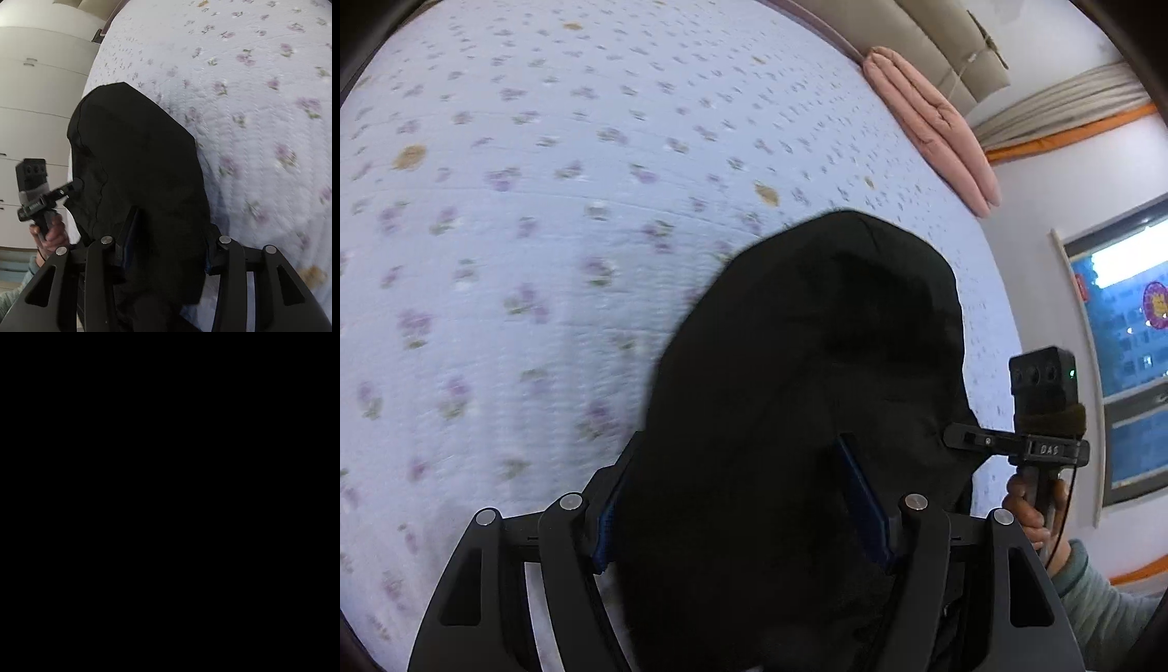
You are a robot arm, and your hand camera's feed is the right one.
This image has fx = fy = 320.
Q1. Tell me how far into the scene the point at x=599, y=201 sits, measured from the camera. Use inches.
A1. ~4.4 in.

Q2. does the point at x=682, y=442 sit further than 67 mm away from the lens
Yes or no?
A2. Yes.

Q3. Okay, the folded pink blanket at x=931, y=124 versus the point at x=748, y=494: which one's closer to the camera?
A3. The point at x=748, y=494.

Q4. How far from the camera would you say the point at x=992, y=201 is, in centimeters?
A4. ~91.0 cm.

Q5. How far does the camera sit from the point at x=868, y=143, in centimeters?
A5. ~35.2 cm.

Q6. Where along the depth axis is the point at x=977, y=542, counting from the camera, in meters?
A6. ~0.053 m.

